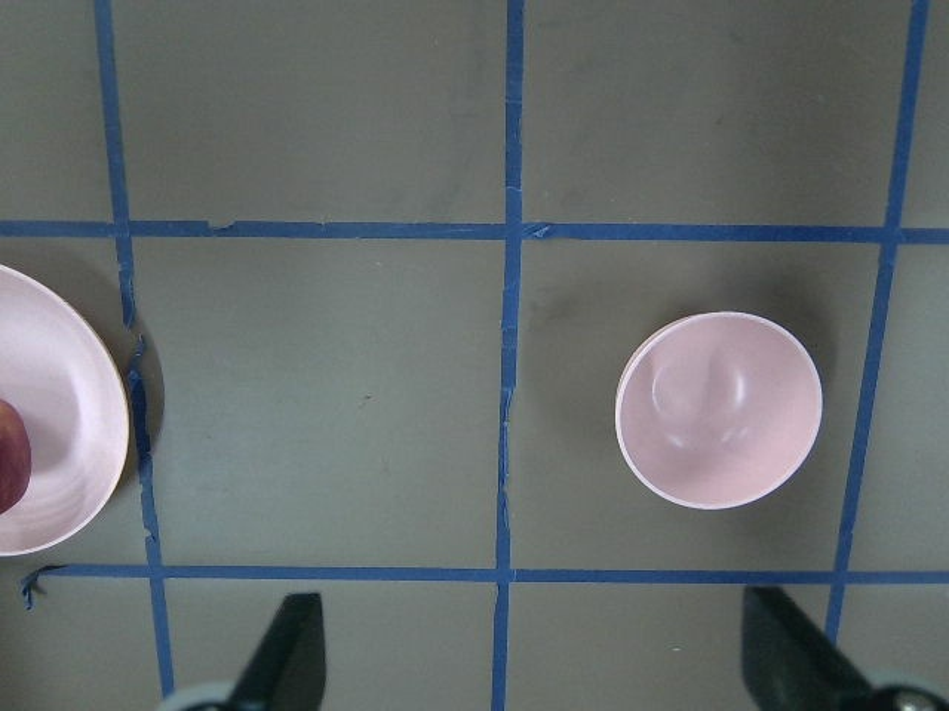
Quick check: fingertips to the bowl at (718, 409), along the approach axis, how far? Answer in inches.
11.4in forward.
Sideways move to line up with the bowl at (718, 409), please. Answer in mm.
My estimate is 142mm to the right.
